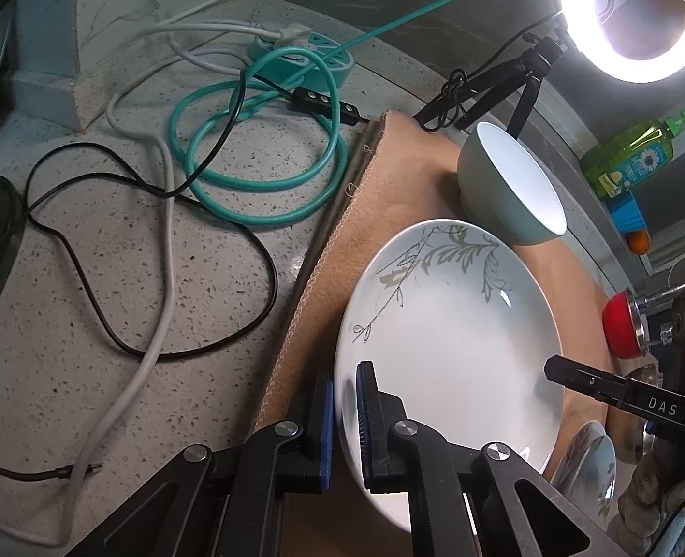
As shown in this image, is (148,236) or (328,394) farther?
(148,236)

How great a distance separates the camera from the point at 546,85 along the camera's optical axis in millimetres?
330

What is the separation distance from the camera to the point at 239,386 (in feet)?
0.45

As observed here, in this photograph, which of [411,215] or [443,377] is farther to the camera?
[411,215]

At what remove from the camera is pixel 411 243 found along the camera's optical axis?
5.88 inches

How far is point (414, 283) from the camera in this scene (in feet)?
0.51

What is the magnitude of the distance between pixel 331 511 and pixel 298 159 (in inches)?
8.84

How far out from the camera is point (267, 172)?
7.64 inches

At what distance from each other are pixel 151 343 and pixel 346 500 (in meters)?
0.12

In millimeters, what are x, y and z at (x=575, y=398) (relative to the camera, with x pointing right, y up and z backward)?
(232, -116, -207)

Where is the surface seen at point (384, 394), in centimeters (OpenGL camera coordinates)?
(1.4, -3.8, -9.2)

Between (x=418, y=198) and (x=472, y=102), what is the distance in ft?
0.83

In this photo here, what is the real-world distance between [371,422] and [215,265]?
122 millimetres

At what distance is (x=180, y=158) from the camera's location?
0.546 ft

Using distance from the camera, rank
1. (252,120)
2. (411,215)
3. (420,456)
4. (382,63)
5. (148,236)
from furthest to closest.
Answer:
1. (382,63)
2. (252,120)
3. (411,215)
4. (148,236)
5. (420,456)

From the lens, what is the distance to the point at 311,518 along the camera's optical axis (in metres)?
0.10

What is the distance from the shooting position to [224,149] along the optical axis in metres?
0.19

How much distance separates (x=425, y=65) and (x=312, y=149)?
0.756 feet

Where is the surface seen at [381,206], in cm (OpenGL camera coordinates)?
(2.4, 4.4, -17.5)

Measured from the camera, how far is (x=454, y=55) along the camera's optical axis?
0.904 ft

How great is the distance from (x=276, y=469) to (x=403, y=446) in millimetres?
34

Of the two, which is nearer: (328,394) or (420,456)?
(420,456)

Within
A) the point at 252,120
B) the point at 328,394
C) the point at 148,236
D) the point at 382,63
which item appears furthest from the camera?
the point at 382,63
